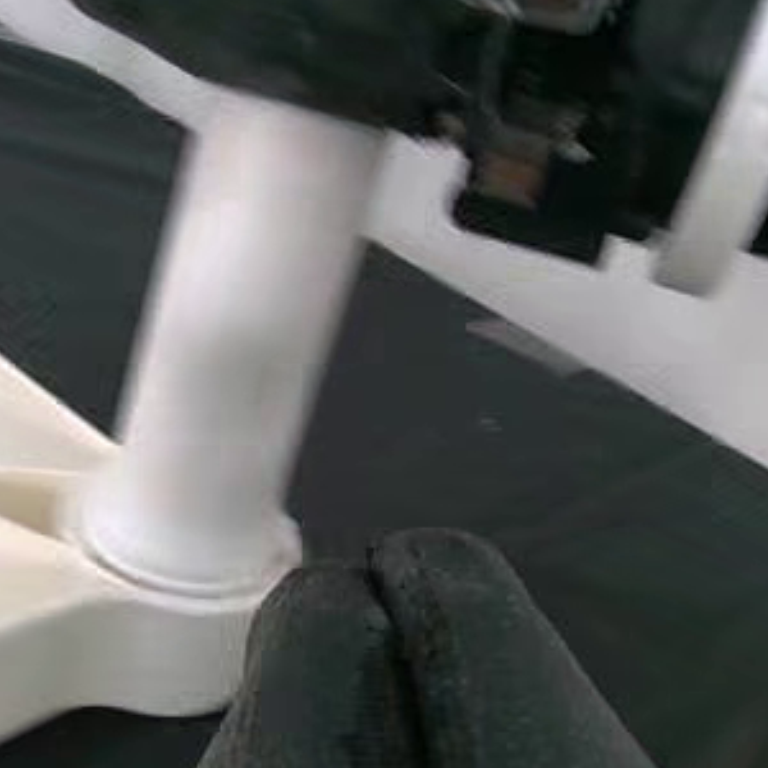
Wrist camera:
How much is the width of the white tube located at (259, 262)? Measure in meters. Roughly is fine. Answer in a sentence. To fit around the white tube located at (259, 262), the fingers should spread 0.04m.
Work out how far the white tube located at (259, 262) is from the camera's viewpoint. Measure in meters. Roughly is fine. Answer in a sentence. The camera is separated from the white tube located at (259, 262) by 0.20m.
